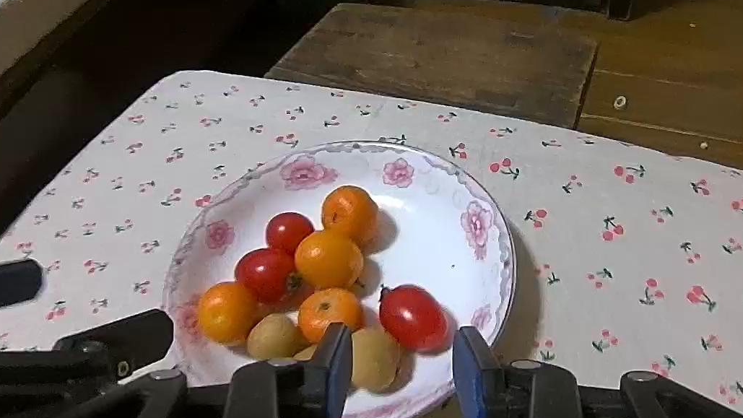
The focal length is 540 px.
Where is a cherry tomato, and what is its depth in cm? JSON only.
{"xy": [264, 270], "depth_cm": 28.0}
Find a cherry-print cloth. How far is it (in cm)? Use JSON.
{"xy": [710, 276], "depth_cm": 27.4}
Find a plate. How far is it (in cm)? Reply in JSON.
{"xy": [445, 237], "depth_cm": 30.6}
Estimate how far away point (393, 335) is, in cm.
25.9
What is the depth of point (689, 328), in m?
0.257
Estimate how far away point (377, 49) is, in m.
0.487
